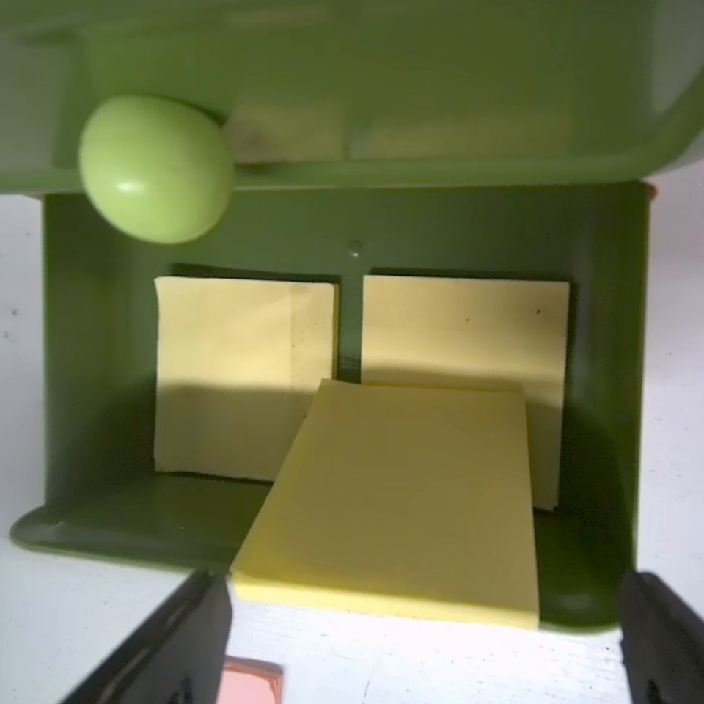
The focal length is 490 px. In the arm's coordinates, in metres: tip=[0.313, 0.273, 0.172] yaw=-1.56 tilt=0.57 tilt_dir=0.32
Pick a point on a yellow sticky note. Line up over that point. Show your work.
Yellow sticky note: pixel (410, 463)
Where the gripper would land: (472, 450)
Offset right in the image ≈ -0.013 m
Offset up in the image ≈ 0.012 m (measured in the arm's xy plane; from this camera angle, the point appears below the landing spot)
Image right, in the arm's axes = (cos(yaw), sin(yaw)) = (cos(-1.56), sin(-1.56)) = (0.011, -1.000)
Image up, in the arm's axes = (-sin(yaw), cos(yaw)) = (1.000, 0.011)
Move = offset right × image right + offset up × image up = -0.013 × (0.011, -1.000) + 0.012 × (1.000, 0.011) = (0.012, 0.013) m
New position = tip + move = (0.313, 0.273) + (0.012, 0.013) = (0.325, 0.286) m
Length of the move = √(0.012² + 0.013²) = 0.018 m
Lined up before moving (within 0.02 m)? 0.018 < 0.02, so yes
